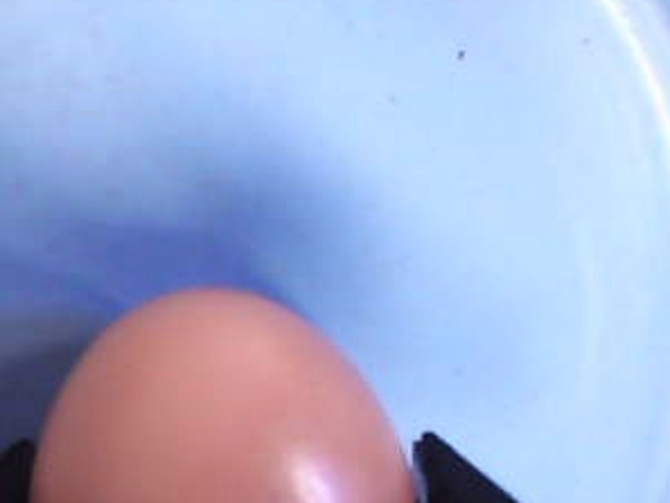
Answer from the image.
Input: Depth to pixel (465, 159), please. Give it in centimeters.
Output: That's 15.7 centimeters.
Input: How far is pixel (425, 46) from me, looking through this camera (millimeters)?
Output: Around 151 millimeters.
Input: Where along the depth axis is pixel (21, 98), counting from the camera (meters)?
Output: Depth: 0.125 meters.
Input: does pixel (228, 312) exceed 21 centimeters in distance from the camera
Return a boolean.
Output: False
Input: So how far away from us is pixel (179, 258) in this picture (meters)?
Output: Approximately 0.141 meters.
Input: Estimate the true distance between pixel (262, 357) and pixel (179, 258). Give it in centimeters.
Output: About 3.7 centimeters, straight-line.
